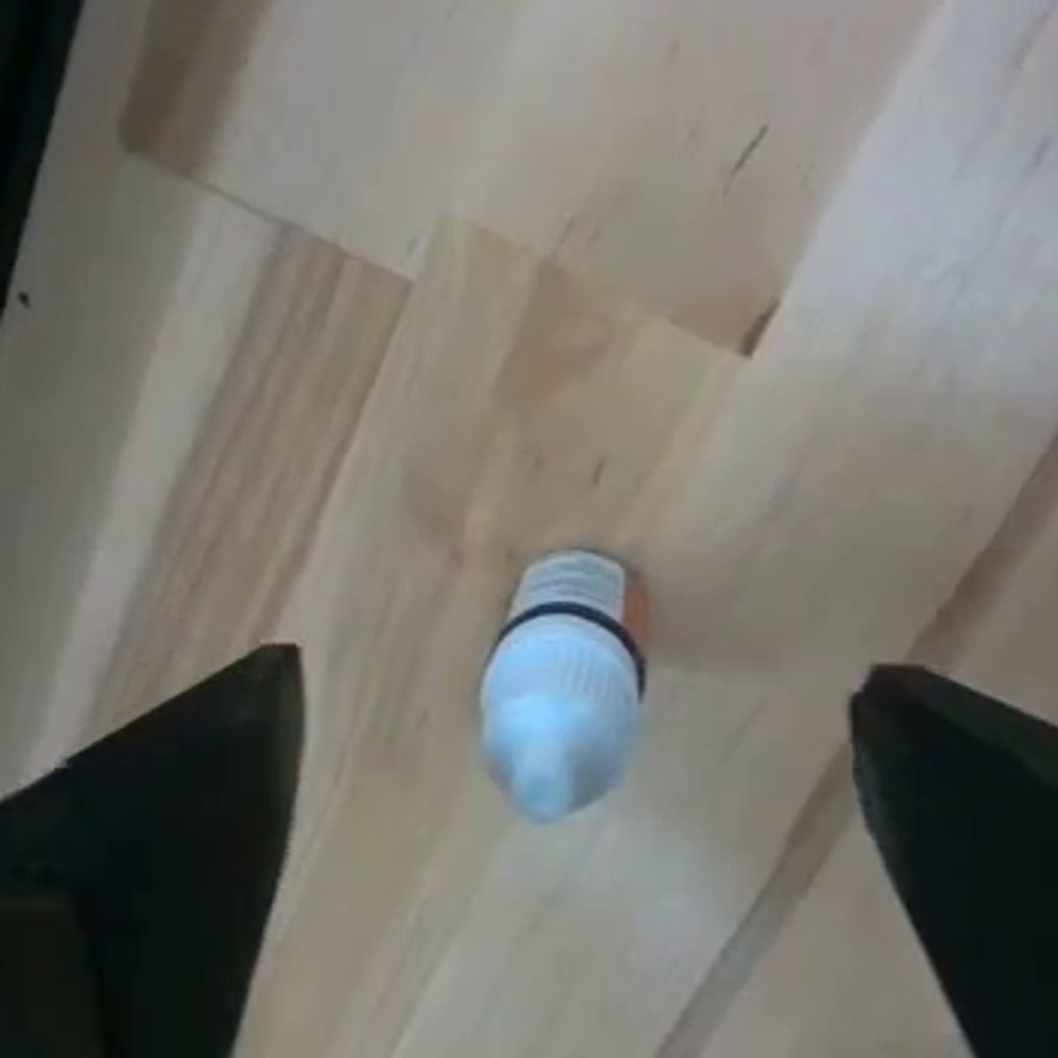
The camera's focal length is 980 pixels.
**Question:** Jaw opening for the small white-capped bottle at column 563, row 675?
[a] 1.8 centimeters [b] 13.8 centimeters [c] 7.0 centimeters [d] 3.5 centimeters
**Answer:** a

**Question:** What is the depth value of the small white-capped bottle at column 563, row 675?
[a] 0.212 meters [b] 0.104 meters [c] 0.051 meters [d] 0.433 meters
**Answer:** b

